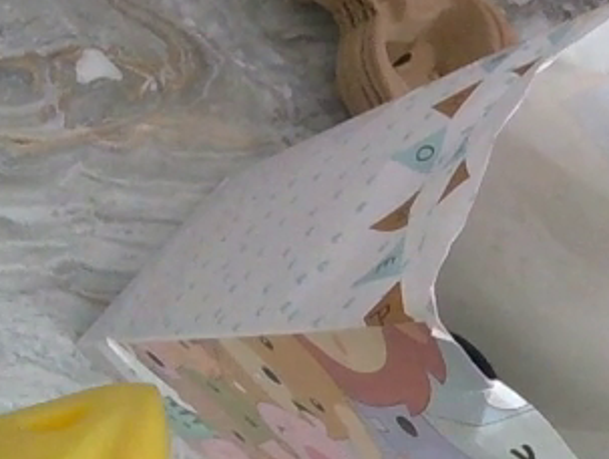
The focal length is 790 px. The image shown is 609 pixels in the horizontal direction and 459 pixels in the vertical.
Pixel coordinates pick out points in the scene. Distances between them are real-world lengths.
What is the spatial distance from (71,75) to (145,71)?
37mm

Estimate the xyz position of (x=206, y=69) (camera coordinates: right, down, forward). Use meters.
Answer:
(-0.052, -0.086, 0.426)

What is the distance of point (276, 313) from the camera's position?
21.0cm

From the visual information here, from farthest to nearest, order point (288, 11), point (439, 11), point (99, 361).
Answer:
point (288, 11) → point (439, 11) → point (99, 361)

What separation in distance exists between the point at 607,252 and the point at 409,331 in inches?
6.63

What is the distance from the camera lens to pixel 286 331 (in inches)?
7.68

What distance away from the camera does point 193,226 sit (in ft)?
1.243

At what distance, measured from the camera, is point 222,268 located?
0.281 metres

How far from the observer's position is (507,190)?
0.983 feet

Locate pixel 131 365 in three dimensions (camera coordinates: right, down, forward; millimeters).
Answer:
(-71, 56, 354)

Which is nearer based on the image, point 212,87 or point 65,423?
point 65,423

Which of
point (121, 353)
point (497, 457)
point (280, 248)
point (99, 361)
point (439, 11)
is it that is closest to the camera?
point (497, 457)

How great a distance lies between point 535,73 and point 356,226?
61 millimetres

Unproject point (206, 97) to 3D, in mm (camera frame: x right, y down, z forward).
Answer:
(-52, -70, 424)

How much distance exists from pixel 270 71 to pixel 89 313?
0.526 feet

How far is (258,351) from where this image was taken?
21.8 cm

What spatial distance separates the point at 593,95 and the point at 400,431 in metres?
0.116

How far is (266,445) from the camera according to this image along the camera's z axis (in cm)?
29.7

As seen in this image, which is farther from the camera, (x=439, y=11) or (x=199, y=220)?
(x=439, y=11)

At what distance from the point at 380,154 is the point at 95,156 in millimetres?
199

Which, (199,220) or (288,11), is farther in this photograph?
(288,11)

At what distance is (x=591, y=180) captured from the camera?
0.860 ft

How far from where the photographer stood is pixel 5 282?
366 mm
